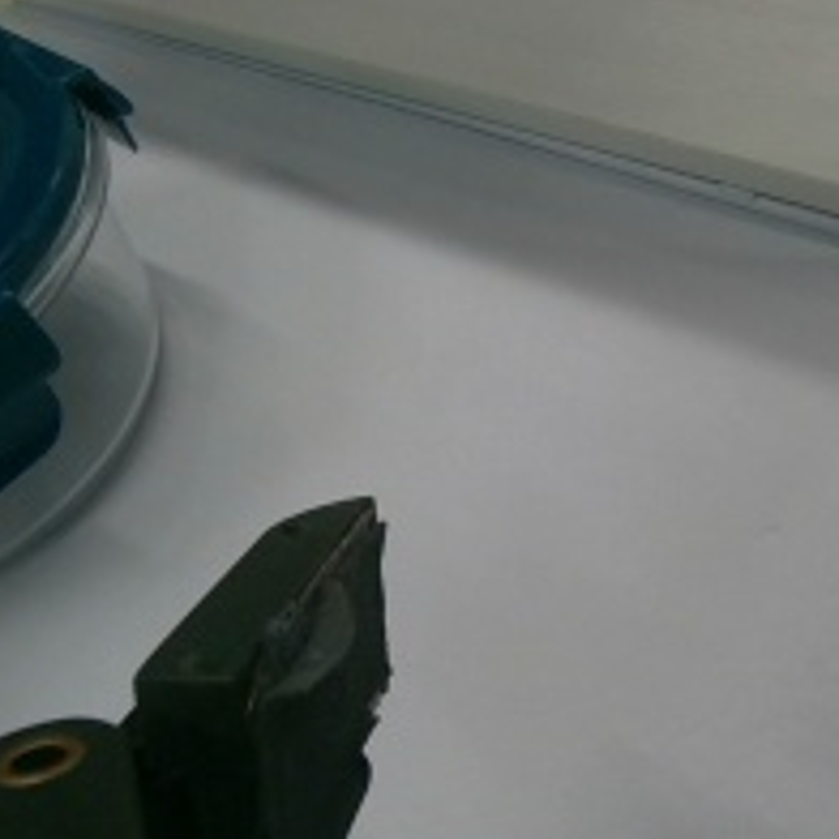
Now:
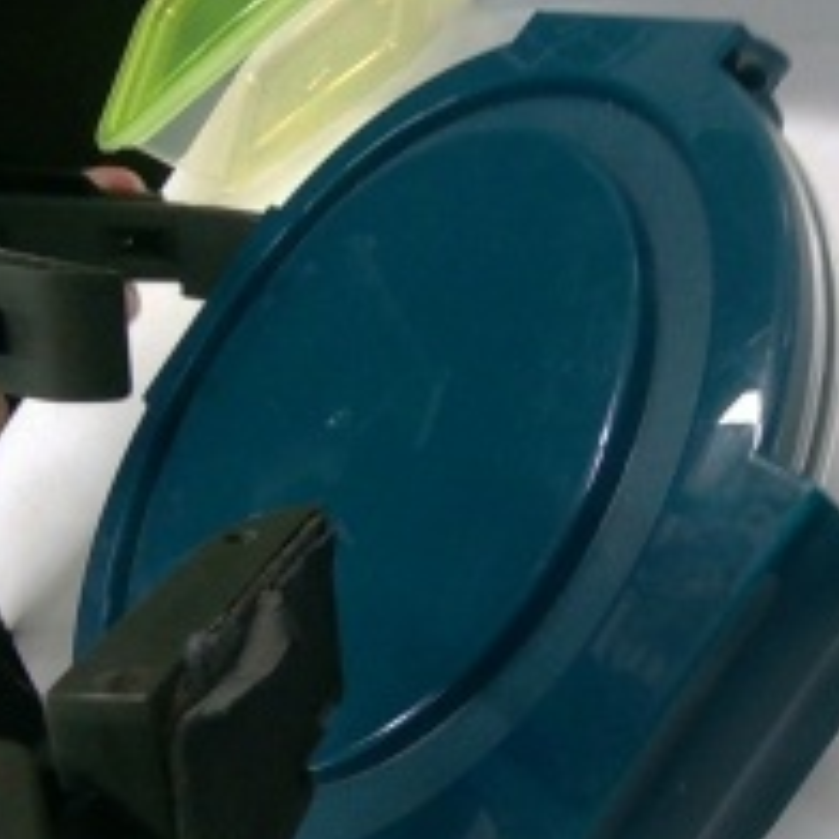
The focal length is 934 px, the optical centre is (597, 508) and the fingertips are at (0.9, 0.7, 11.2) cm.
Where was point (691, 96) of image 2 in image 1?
[46, 100]
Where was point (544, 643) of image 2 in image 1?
out of view
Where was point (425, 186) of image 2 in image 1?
out of view
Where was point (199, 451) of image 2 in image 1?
out of view
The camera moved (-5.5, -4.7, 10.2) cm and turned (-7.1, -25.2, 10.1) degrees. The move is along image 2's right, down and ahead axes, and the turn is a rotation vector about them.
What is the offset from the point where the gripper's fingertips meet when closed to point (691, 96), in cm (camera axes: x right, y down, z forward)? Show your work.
Match in image 1: (46, 100)
Lens distortion: small
Corrected for the turn = (46, 100) rotated by (7.1, 25.2, -10.1) degrees = (431, 90)
Shift in x = 431 - 691 = -260 px
Pixels from centre = 431 - 597 = -166 px
Depth = (focal length * move right - pixels from centre * move ahead) / shift = (934 * (-5.5) - (-166) * 10.2) / (-260) = (-5137 - (-1693.2)) / (-260) = -3443.8 / (-260) = 13.2 cm
Right of the camera = (x - centre x) * depth / focal length = (691 - 597) * 13.2 / 934 = 1.3 cm
Down from the camera = (y - centre y) * depth / focal length = (96 - 508) * 13.2 / 934 = -5.8 cm
From the fingertips = (right, down, depth) - fingertips = (1.3, -5.8, 13.2) - (0.9, 0.7, 11.2) = (0.4, -6.5, 2.0) cm
Would closing now pinch that exact spot? no
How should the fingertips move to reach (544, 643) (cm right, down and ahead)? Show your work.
Match in image 1: out of view, so can't triangulate
Estimated depth ≈ 10.7 cm
Right of the camera = (x - centre x) * depth / focal length = (544 - 597) * 10.7 / 934 = -0.6 cm
Down from the camera = (y - centre y) * depth / focal length = (643 - 508) * 10.7 / 934 = 1.5 cm
From the fingertips = (right, down, depth) - fingertips = (-0.6, 1.5, 10.7) - (0.9, 0.7, 11.2) = (-1.5, 0.8, -0.5) cm
Would closing now pinch that exact spot? yes
